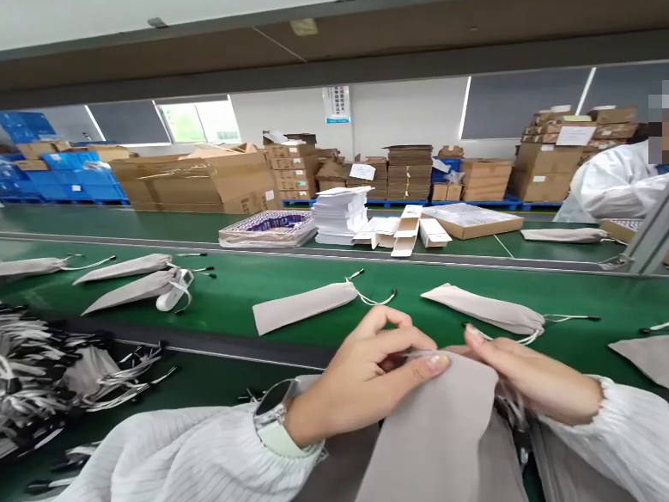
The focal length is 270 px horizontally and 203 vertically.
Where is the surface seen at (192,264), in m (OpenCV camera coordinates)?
(-0.349, 0.042, 0.704)

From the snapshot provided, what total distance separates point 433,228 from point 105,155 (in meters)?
6.528

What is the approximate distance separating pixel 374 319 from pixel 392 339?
0.033m

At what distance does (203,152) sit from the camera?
1261 mm

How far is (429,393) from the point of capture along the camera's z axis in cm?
18.3

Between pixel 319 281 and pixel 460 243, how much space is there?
0.403 meters

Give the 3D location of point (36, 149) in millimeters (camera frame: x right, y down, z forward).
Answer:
(-5328, -2431, 5145)

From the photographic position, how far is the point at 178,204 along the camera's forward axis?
1.282 metres

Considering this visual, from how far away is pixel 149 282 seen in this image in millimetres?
516

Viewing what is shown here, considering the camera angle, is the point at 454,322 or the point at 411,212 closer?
the point at 454,322

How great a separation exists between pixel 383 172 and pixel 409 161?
13.69 inches

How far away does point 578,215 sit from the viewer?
0.900 metres

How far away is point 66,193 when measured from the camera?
21.069ft

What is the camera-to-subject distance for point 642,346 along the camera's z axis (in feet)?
1.079

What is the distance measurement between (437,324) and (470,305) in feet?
0.223

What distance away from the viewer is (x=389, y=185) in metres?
3.164

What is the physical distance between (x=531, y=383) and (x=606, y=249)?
2.403 ft

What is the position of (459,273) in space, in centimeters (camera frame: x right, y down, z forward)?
(27.3, 6.3, 55.9)

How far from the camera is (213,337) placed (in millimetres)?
445
